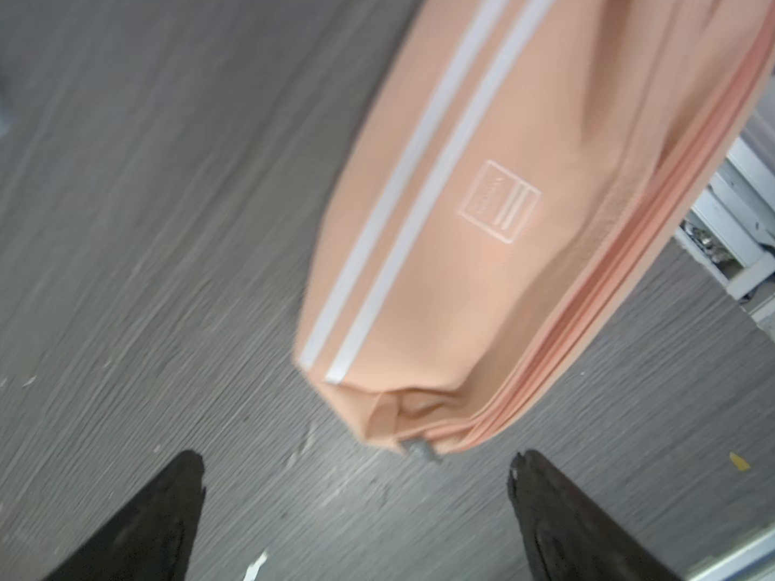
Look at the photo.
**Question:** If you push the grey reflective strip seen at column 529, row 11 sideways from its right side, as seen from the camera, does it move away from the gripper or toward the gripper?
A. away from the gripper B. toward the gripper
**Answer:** B

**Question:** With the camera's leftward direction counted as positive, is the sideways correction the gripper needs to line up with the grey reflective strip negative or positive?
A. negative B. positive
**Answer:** A

